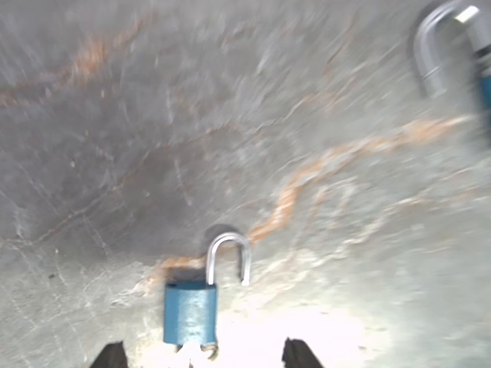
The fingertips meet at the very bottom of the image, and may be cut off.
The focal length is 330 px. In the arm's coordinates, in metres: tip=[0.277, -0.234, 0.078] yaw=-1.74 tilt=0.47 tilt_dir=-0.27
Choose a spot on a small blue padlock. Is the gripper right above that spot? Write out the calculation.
Small blue padlock: pixel (191, 307)
Spot straight below the gripper: (189, 293)
Gap right in the image ≈ 0.001 m
Gap up in the image ≈ -0.006 m
Image right, in the arm's axes = (cos(yaw), sin(yaw)) = (cos(-1.74), sin(-1.74)) = (-0.168, -0.986)
Image up, in the arm's axes = (-sin(yaw), cos(yaw)) = (0.986, -0.168)
Move = gap right × image right + gap up × image up = 0.001 × (-0.168, -0.986) + (-0.006) × (0.986, -0.168) = (-0.006, 0.000) m
Goal = tip + move = (0.277, -0.234) + (-0.006, 0.000) = (0.271, -0.234) m
Distance to move = √((-0.006)² + 0.000²) = 0.006 m
Lined up (within 0.02 m)? 0.006 < 0.02, so yes
